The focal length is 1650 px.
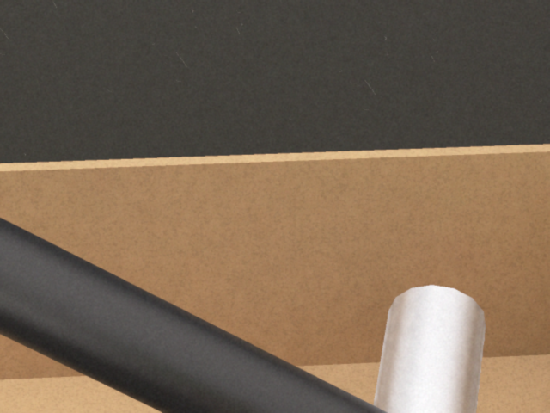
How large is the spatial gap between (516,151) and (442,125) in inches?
15.91

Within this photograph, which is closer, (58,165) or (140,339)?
(140,339)

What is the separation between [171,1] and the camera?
89.0 cm

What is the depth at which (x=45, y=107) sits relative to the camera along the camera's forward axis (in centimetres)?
95.0

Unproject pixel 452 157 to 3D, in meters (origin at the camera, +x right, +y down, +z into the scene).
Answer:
(0.051, -0.014, 0.472)

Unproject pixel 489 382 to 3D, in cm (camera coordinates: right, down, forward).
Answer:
(6.5, 5.3, 49.9)

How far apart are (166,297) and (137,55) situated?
0.441 metres

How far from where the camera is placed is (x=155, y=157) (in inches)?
37.13

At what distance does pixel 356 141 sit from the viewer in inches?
35.33

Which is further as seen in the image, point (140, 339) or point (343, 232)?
point (343, 232)

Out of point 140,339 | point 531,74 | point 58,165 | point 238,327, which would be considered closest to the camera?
point 140,339

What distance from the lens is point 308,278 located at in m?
0.489

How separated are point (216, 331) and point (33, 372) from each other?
0.382ft

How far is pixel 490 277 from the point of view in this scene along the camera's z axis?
1.622 ft

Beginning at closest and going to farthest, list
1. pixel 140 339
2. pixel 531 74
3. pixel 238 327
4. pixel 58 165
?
pixel 140 339
pixel 58 165
pixel 238 327
pixel 531 74

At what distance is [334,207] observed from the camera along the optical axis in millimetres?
477

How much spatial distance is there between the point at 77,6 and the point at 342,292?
17.98 inches

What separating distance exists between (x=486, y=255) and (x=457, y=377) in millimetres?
70

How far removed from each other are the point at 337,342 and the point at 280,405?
107mm

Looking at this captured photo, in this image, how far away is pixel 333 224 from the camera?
18.90 inches

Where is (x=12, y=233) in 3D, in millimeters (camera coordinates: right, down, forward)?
(-61, 6, 383)

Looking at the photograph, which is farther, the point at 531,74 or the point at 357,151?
the point at 531,74

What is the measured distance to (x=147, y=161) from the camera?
46.7 centimetres
